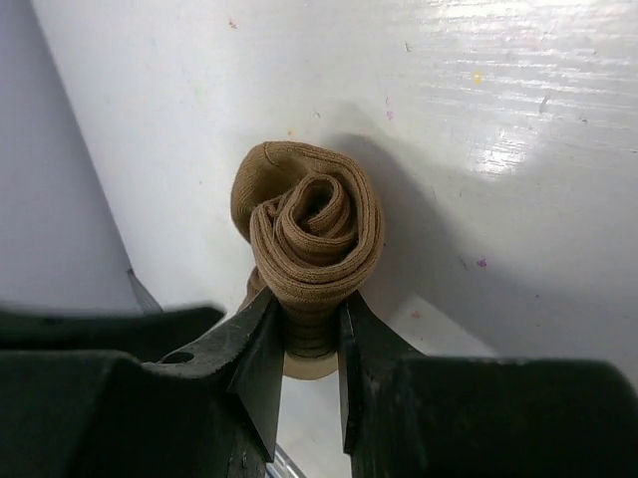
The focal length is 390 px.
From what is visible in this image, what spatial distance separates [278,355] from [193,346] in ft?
0.130

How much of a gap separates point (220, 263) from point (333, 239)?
0.205 meters

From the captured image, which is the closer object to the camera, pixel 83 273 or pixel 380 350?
pixel 380 350

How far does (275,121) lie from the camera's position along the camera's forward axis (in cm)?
17.6

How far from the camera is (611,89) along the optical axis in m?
0.080

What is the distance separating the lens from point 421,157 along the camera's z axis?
12.3 cm

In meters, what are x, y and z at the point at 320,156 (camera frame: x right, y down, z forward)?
(-0.002, -0.027, 0.130)

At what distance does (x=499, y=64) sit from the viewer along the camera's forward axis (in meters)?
0.094

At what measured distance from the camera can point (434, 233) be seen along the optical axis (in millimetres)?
130

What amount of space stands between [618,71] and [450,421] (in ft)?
0.273

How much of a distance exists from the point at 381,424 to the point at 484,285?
0.083m

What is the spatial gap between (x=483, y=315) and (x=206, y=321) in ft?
0.493

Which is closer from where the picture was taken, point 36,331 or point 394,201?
point 394,201

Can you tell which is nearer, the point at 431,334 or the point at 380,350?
the point at 380,350

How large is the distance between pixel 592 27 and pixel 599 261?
0.171 ft

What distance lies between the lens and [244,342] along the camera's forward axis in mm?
85

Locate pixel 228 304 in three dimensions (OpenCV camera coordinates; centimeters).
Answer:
(-8.3, 5.7, 33.2)

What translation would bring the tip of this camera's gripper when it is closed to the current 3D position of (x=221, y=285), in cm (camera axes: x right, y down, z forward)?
(-8.2, 2.2, 17.7)

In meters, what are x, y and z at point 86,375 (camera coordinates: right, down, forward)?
(-0.021, 0.012, 0.033)

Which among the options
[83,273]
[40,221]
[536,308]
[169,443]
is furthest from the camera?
[83,273]

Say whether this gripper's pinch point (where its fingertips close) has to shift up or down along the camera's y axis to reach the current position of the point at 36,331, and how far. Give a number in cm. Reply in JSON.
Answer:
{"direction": "down", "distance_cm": 2.6}

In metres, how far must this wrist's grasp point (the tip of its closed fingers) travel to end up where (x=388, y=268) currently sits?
0.031

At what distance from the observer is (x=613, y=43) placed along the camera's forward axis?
0.252 feet

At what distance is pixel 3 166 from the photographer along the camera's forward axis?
0.554 meters

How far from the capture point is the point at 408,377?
0.035 metres

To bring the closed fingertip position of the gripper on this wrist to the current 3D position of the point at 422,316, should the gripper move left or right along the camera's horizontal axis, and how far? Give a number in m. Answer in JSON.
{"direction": "right", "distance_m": 0.042}

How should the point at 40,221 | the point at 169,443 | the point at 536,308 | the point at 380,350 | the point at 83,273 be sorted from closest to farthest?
the point at 169,443 → the point at 380,350 → the point at 536,308 → the point at 40,221 → the point at 83,273
